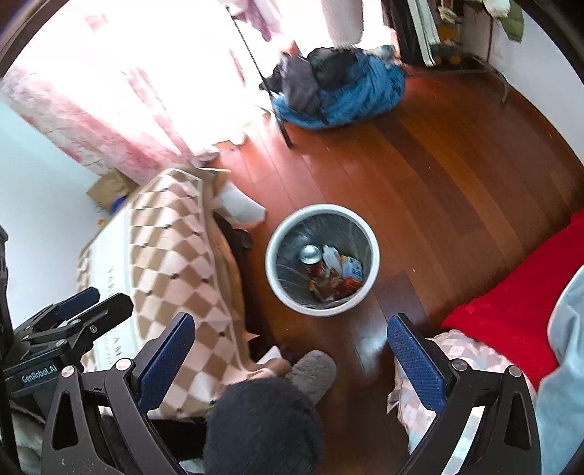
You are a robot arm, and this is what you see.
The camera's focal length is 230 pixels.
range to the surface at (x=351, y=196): 82.2 cm
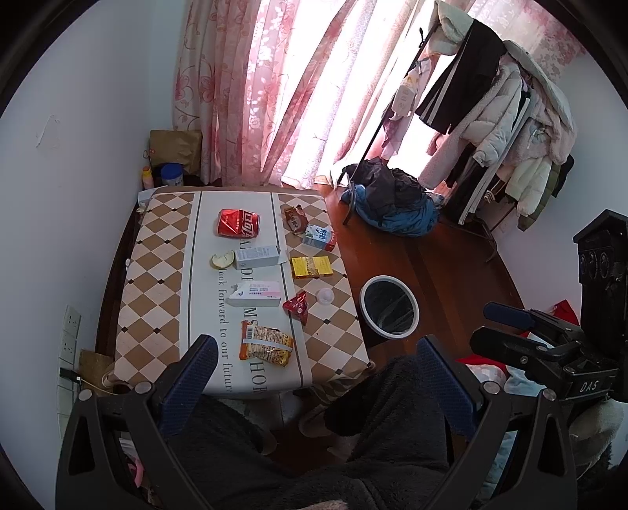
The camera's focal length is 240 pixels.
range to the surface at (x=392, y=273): 128.3 cm
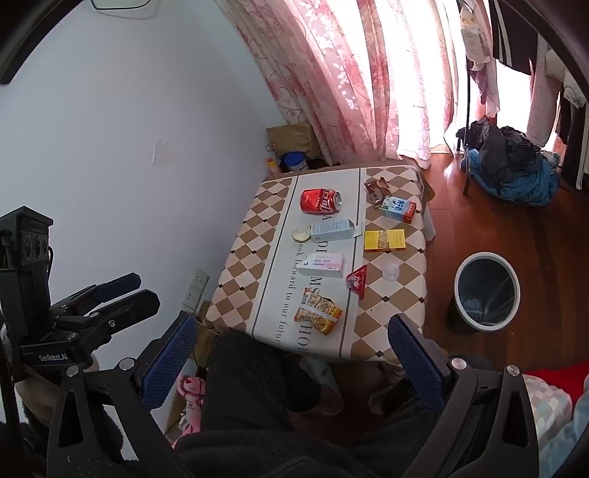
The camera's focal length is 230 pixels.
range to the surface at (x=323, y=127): 102.1 cm
